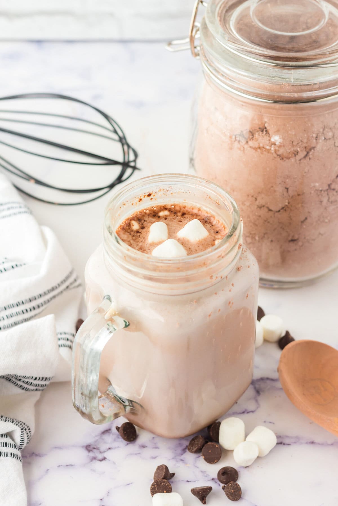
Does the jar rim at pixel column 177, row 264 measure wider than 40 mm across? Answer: Yes.
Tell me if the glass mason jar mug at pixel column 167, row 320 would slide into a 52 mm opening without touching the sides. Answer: No.
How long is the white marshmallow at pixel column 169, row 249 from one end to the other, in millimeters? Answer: 16
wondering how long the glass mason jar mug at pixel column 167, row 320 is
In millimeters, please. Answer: 130
